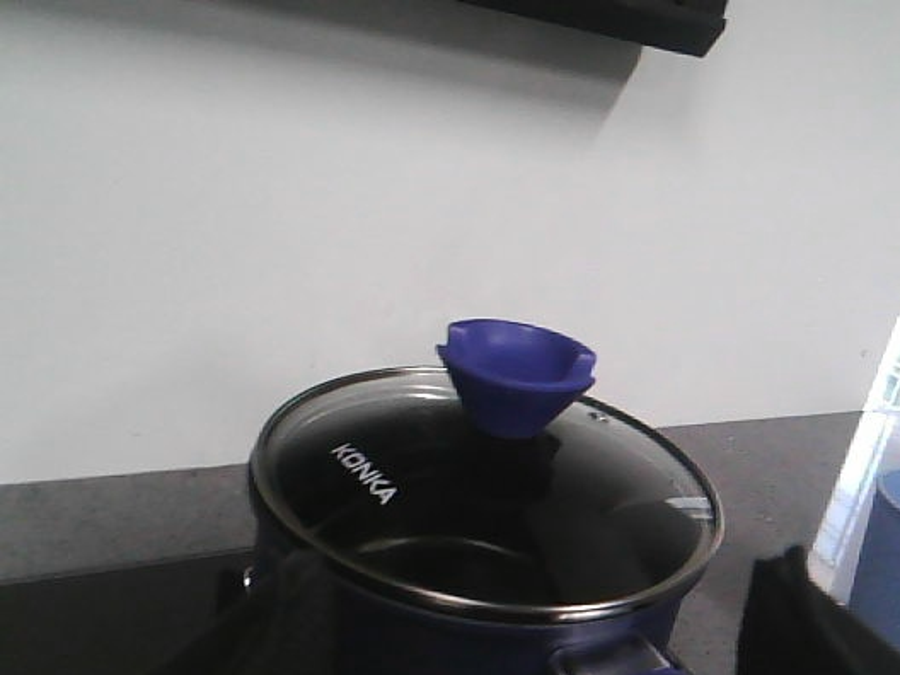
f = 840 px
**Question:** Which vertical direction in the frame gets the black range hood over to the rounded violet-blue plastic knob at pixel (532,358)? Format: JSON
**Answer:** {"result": "down"}

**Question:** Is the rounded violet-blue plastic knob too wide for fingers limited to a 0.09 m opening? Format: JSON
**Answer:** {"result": false}

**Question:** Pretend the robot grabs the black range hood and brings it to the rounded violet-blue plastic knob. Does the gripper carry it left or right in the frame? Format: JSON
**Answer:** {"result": "left"}

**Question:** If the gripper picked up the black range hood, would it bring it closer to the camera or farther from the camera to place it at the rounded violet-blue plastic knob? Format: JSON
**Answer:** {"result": "closer"}

